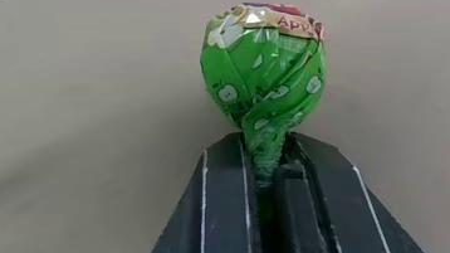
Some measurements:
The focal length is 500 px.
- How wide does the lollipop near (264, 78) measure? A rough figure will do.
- 2 cm
